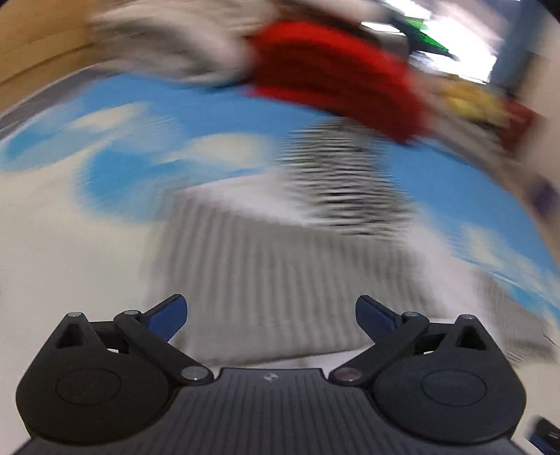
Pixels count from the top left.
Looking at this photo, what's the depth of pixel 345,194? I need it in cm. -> Maybe 45.8 centimeters.
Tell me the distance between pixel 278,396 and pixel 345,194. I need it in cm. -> Looks like 44.0 centimeters.
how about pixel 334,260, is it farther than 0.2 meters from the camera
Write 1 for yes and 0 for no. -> 1
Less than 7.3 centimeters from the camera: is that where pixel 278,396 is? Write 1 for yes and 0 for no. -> 1
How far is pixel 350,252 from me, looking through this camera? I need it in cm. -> Maybe 36.5 centimeters.
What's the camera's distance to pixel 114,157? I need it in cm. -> The depth is 39.3 centimeters.
